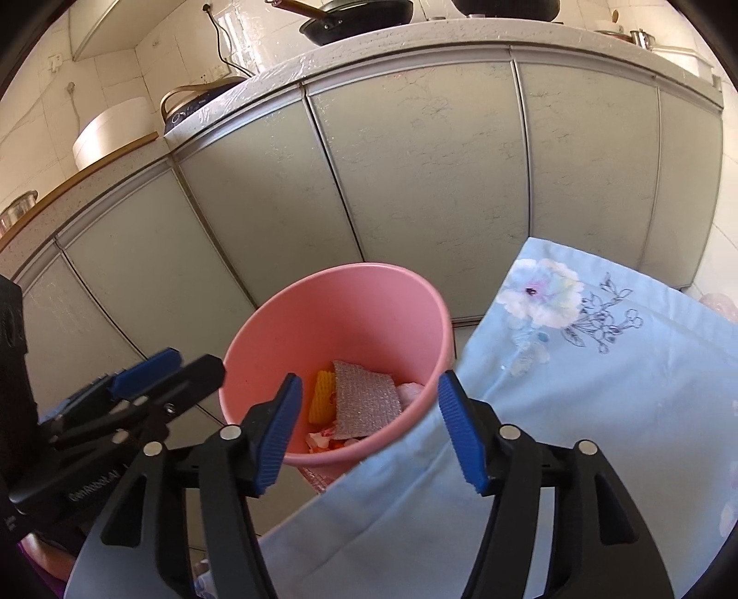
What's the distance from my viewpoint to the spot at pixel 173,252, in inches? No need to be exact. 21 inches
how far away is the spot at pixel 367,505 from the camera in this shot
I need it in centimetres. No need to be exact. 14 centimetres
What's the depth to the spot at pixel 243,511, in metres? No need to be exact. 0.05 metres
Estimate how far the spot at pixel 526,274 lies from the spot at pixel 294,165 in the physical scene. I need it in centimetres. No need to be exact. 49 centimetres
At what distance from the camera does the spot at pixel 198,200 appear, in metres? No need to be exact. 0.59 metres
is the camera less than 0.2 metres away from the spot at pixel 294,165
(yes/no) no
